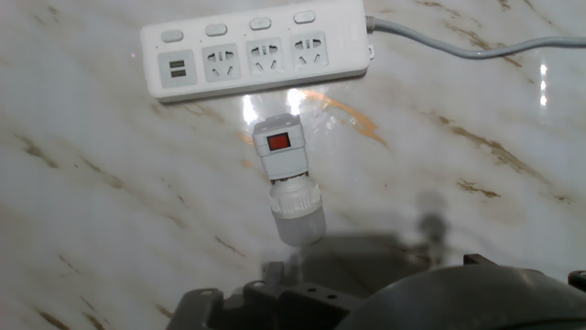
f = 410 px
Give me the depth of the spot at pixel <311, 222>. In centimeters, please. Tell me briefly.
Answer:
The spot at pixel <311, 222> has a depth from the camera of 38.0cm.
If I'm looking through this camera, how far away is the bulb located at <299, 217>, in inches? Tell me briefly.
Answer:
The camera is separated from the bulb located at <299, 217> by 14.8in.
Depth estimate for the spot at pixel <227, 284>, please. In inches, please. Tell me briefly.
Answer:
Measured from the camera, the spot at pixel <227, 284> is 16.8in away.
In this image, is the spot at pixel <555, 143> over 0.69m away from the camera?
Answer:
nope
